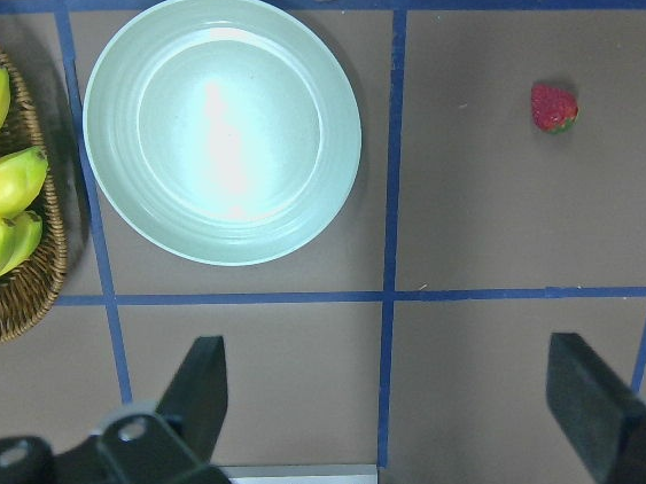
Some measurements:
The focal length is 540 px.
### Does the strawberry fit in 16 mm of space side to side? (Y/N)
N

### I'd like the distance from the camera to the strawberry.
384 mm

